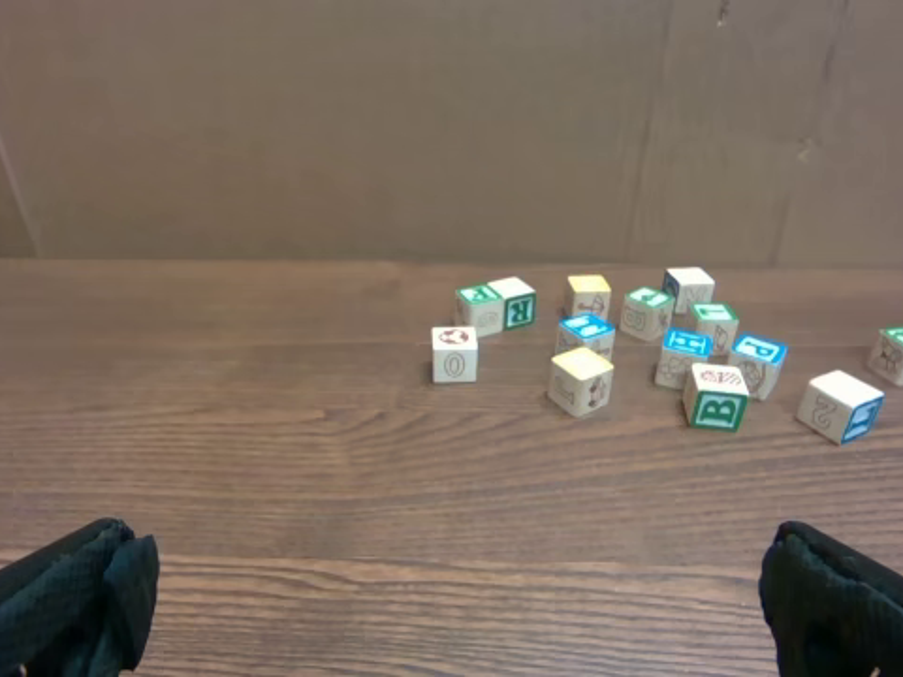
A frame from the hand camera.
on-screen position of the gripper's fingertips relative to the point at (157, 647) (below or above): above
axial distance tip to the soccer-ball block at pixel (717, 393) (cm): 25.1
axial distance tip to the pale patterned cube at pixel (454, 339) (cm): 31.3
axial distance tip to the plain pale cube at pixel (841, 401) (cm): 24.1
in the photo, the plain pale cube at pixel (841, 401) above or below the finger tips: above
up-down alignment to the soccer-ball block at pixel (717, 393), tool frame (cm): down: 12.2
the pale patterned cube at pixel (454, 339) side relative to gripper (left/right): right
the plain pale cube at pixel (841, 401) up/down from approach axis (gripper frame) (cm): down: 12.1
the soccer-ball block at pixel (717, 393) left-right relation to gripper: right
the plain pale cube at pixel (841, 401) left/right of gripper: right
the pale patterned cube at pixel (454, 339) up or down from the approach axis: down
